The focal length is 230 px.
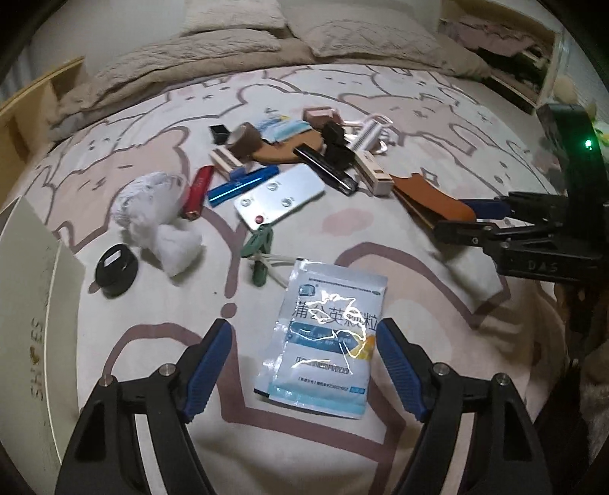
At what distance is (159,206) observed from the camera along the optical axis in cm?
17.2

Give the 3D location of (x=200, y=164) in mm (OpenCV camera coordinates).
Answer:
(-132, -126, 266)

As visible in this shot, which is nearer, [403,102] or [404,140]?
[404,140]

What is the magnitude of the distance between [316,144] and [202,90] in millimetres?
425

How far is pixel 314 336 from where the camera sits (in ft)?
0.468

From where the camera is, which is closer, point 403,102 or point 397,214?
point 397,214

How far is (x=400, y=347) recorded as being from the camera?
8.8 cm

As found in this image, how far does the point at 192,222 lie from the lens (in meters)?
0.212

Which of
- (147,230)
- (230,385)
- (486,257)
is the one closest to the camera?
(230,385)

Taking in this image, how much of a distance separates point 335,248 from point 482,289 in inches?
5.57

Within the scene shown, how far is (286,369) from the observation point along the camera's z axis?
131 mm

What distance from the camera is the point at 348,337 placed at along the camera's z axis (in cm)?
14.0

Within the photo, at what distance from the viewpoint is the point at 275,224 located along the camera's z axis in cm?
20.5

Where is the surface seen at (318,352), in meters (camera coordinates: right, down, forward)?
(0.010, 0.056, 0.136)

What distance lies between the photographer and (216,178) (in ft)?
0.816

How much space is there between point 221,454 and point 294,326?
102 mm

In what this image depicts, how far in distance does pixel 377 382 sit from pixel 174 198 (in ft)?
0.742
